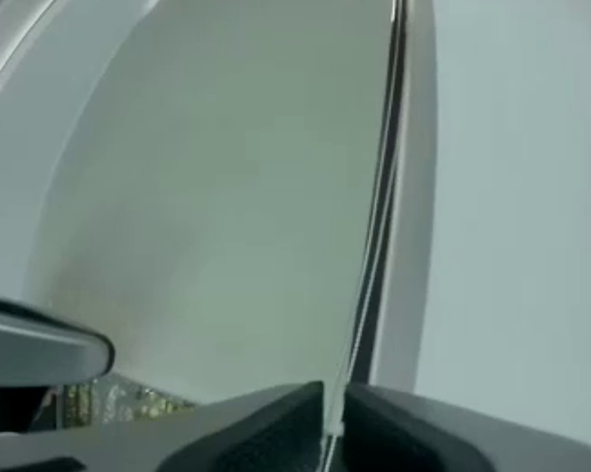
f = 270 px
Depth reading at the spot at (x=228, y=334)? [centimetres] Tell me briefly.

The camera is separated from the spot at (x=228, y=334) by 41.4 centimeters.

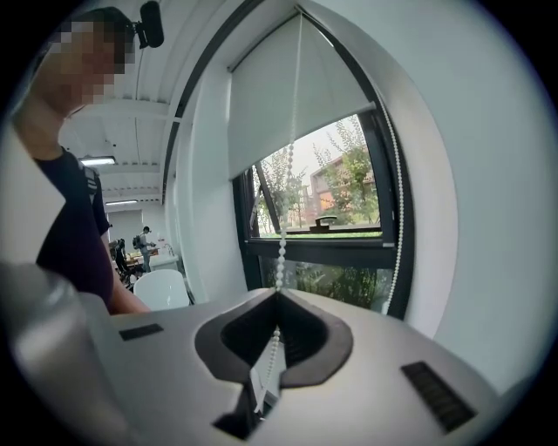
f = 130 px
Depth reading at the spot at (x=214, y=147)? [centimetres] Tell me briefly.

The camera is separated from the spot at (x=214, y=147) by 64.6 centimeters.

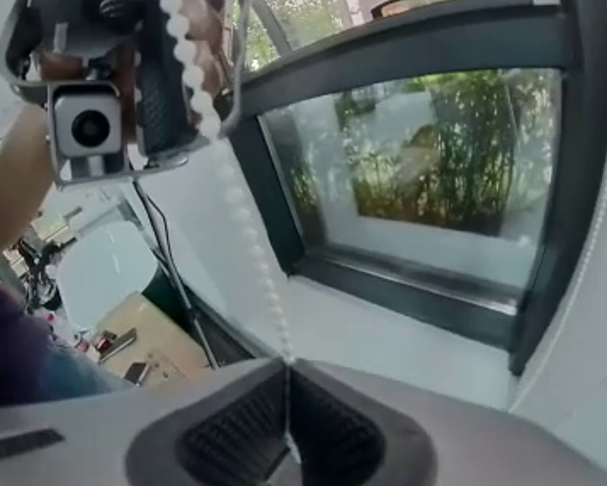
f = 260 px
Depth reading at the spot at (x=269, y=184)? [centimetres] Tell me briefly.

The camera is separated from the spot at (x=269, y=184) by 79.7 centimeters.

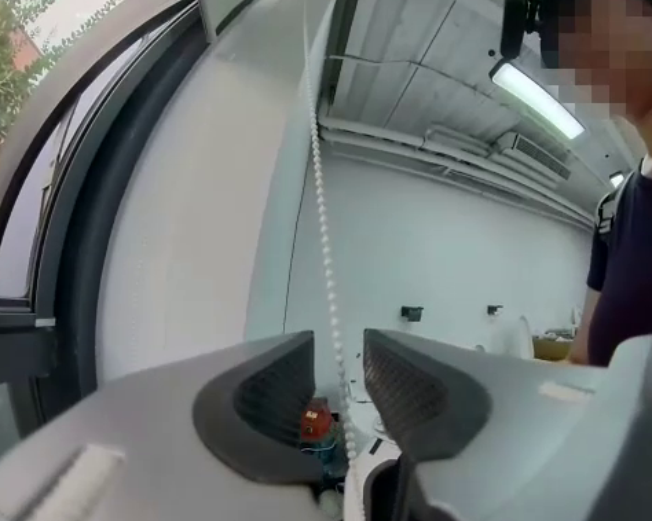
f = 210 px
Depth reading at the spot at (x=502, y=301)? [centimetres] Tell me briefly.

The camera is separated from the spot at (x=502, y=301) by 202.1 centimeters.

